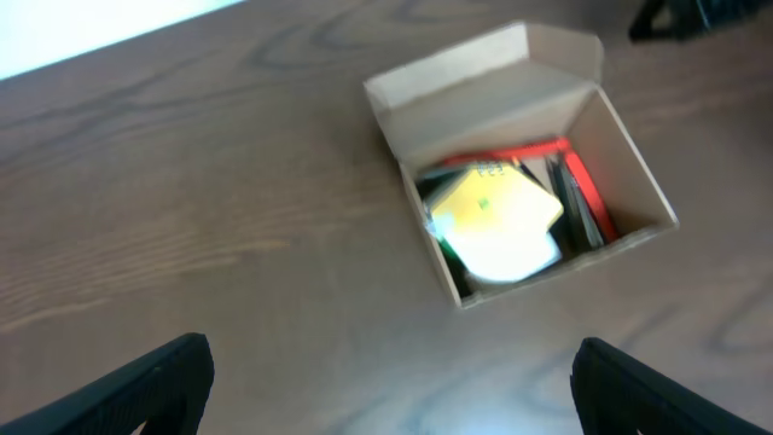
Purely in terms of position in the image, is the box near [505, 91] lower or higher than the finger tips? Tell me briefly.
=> In the image, the box near [505, 91] appears higher than the finger tips.
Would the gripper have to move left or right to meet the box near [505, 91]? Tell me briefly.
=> Right, I think.
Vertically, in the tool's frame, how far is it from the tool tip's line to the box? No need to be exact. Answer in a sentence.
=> You need 14mm up.
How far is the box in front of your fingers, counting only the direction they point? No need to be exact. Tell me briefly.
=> About 340mm along the axis.
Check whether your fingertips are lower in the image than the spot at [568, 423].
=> No.
